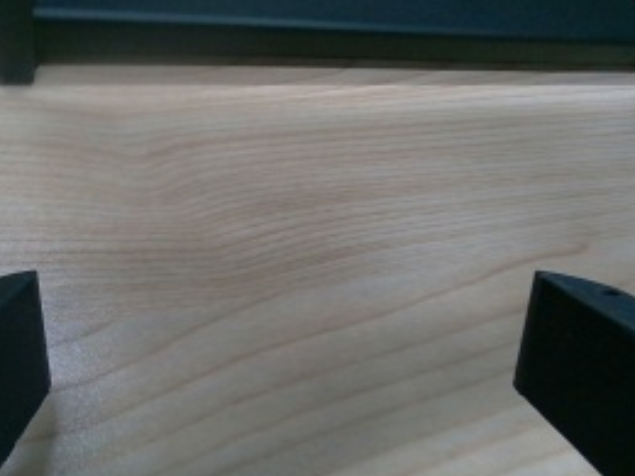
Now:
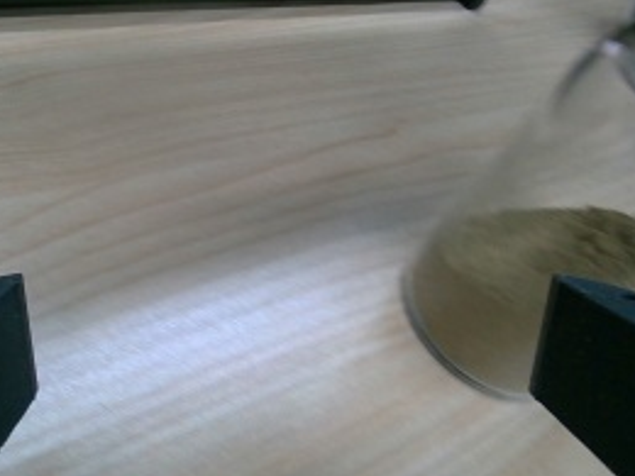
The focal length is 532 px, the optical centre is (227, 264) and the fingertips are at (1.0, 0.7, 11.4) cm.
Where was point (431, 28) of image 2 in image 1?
[619, 106]
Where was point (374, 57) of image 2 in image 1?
[551, 142]
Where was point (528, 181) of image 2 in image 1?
out of view
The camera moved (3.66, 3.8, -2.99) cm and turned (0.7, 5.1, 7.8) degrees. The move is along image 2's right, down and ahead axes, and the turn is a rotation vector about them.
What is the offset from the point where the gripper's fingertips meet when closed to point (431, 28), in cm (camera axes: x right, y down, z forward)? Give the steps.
In image 1: (619, 106)
Lens distortion: small
Corrected for the turn = (619, 106) rotated by (-0.7, -5.1, -7.8) degrees = (527, 76)
Shift in x = 527 − 431 = 96 px
Pixels from centre = 527 − 227 = 300 px
Depth = (focal length × move right − pixels from centre × move ahead) / shift = (532 × 3.66 − 300 × (-2.99)) / 96 = (1947.12 − (-897)) / 96 = 2844.12 / 96 = 29.6 cm
Right of the camera ≈ 11.5 cm
Down from the camera ≈ -13.3 cm
Offset = (right, down, depth) − fingertips = (11.5, -13.3, 29.6) − (1.0, 0.7, 11.4) = (10.5, -14.0, 18.2) cm
Would closing now pinch that exact spot? no
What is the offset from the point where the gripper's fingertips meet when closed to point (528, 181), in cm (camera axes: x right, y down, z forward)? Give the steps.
In image 1: out of view, so can't triangulate
Estimated depth ≈ 13.0 cm
Right of the camera = (x − centre x) × depth / focal length = (528 − 227) × 13.0 / 532 = 7.4 cm
Down from the camera = (y − centre y) × depth / focal length = (181 − 264) × 13.0 / 532 = -2.0 cm
Offset = (right, down, depth) − fingertips = (7.4, -2.0, 13.0) − (1.0, 0.7, 11.4) = (6.4, -2.7, 1.6) cm
Would closing now pinch that exact spot? no
